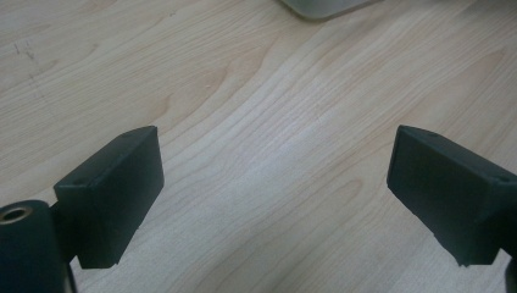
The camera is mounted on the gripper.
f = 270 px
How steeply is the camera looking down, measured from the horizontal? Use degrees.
55°
